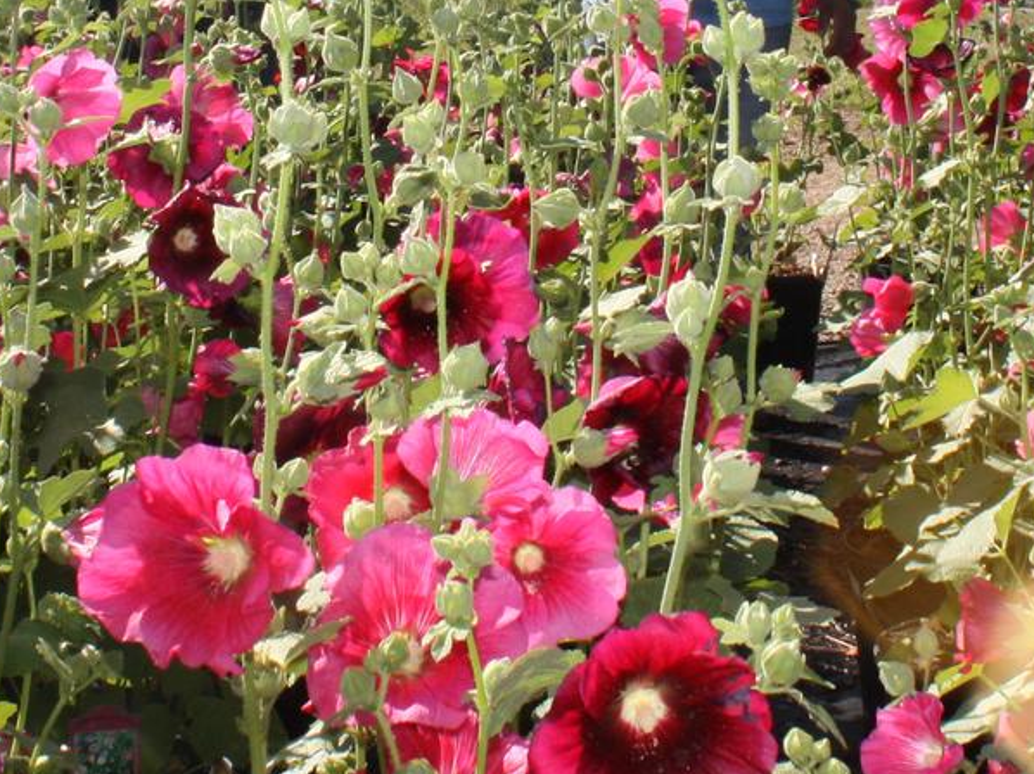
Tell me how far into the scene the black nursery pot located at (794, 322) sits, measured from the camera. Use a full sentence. The depth at the black nursery pot located at (794, 322) is 4.76 m.
